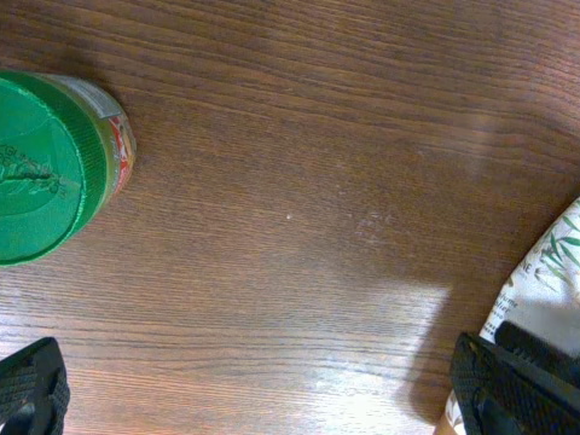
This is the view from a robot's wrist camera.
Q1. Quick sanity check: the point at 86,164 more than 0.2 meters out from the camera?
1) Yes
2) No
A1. 2

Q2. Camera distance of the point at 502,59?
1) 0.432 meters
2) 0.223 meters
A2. 2

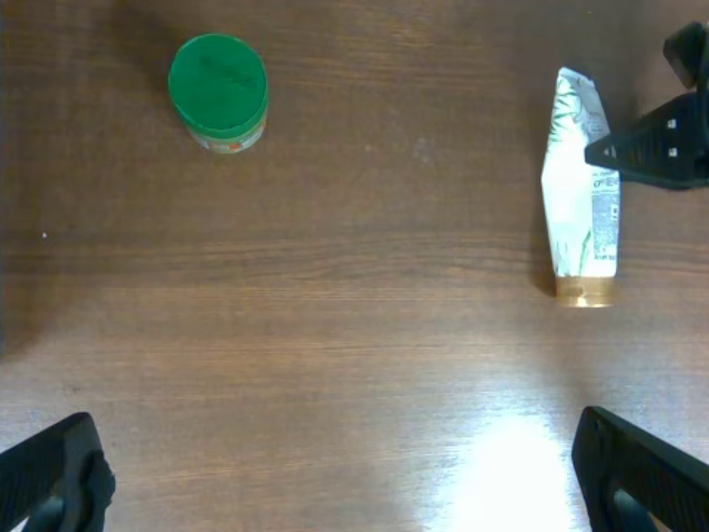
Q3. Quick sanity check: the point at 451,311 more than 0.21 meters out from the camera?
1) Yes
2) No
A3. 1

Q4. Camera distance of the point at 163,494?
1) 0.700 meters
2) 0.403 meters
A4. 2

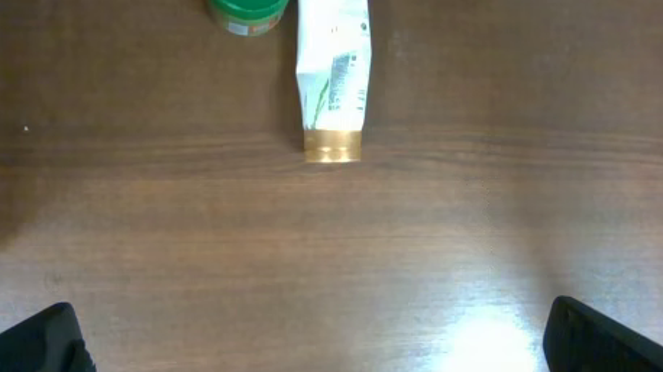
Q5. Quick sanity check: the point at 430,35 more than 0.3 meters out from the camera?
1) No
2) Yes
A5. 2

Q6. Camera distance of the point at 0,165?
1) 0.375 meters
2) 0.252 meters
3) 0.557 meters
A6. 1

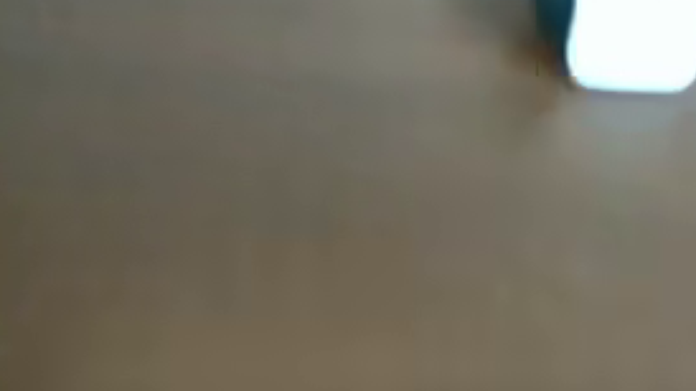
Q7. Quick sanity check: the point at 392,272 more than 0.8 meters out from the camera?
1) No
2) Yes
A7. 1

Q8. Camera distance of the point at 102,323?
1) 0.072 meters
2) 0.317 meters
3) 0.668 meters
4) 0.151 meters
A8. 2

